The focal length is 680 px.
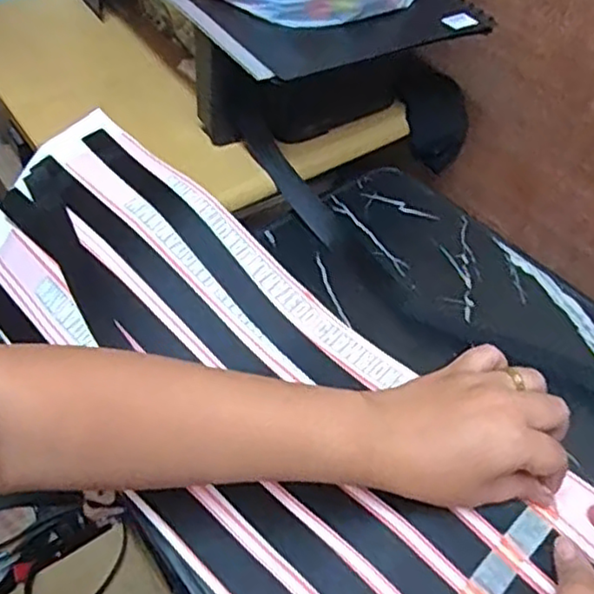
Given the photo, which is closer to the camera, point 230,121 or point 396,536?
point 396,536

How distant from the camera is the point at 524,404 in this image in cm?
41.8

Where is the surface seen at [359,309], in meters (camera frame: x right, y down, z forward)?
(0.052, 0.010, 0.572)

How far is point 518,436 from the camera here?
1.309 ft

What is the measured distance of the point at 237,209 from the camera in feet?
2.03

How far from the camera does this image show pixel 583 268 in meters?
0.74

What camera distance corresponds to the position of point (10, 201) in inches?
23.15

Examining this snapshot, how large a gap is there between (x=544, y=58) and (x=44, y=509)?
34.32 inches

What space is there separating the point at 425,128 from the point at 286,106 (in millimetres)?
178

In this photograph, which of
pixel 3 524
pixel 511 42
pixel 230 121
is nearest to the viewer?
pixel 230 121

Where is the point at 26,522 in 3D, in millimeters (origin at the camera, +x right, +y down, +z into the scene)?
(-402, 333, 1013)

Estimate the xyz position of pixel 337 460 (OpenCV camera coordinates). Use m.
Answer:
(0.022, 0.092, 0.397)

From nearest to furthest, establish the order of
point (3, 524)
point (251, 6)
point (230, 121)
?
point (251, 6) < point (230, 121) < point (3, 524)

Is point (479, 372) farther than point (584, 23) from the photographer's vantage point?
No

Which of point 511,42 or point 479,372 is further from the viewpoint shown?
point 511,42

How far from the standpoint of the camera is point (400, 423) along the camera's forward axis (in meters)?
0.41

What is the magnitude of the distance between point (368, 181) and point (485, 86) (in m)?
0.19

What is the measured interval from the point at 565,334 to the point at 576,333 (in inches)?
0.40

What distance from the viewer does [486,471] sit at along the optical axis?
0.40 m

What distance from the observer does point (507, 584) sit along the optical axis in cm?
43.7

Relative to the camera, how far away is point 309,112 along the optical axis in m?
0.63

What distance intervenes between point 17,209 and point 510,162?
518 mm

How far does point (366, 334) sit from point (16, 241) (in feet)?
1.06
